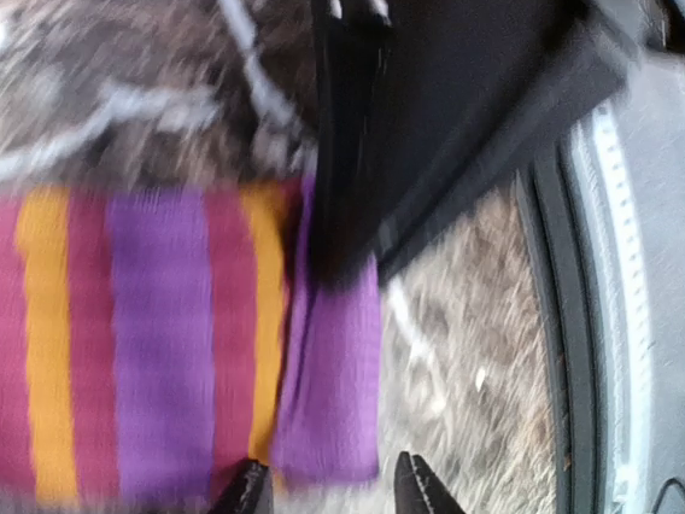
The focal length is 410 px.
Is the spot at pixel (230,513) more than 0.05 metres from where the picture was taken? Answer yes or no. Yes
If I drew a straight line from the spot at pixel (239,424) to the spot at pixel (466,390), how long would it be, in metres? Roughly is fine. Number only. 0.08
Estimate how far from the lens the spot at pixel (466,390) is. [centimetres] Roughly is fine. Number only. 13
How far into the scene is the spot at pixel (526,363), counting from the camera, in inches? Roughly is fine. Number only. 6
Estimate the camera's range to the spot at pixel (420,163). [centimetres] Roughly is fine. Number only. 7
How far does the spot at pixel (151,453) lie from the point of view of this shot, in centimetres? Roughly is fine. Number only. 8
